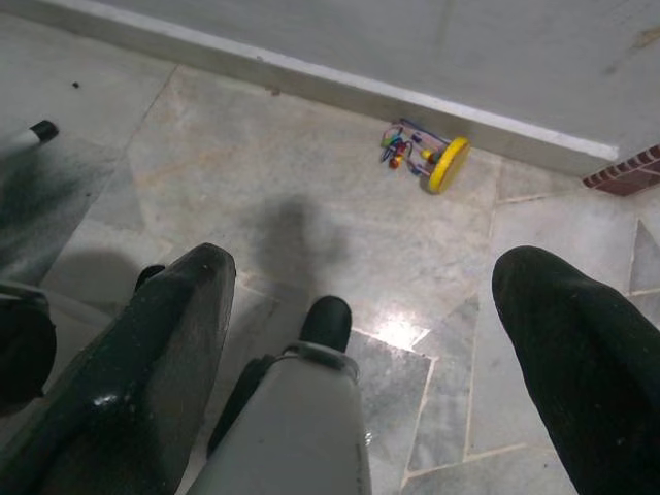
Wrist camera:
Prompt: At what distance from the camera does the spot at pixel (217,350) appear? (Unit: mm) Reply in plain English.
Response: The image puts the spot at pixel (217,350) at a depth of 93 mm.

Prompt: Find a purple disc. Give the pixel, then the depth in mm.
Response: This photo doesn't show any purple disc.

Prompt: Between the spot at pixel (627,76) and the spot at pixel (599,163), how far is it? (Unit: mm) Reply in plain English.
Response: A straight line from the spot at pixel (599,163) to the spot at pixel (627,76) would be 173 mm long.

